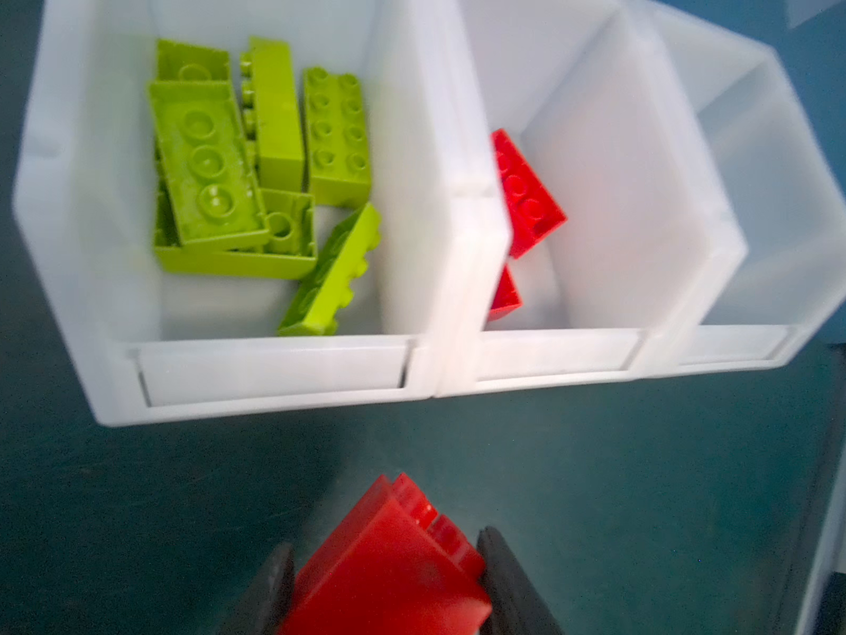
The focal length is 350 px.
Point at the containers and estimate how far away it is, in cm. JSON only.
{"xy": [260, 379], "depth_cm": 12.1}
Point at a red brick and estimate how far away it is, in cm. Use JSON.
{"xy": [370, 549], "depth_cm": 7.2}
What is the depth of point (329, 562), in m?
0.075
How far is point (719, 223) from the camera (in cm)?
15.2
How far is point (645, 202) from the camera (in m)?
0.175
